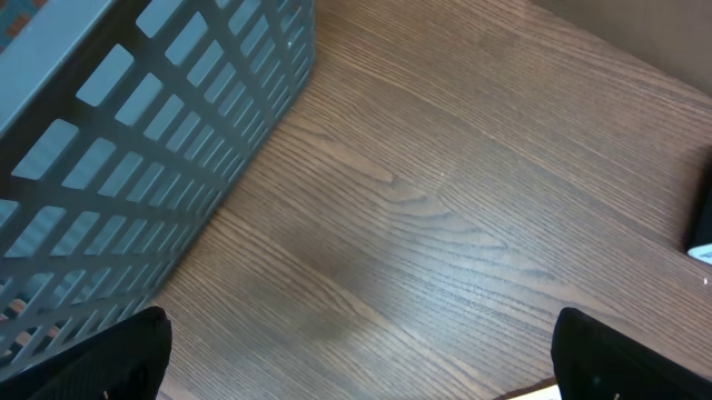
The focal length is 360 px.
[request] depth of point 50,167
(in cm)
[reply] 14.2
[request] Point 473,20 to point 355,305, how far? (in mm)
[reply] 330
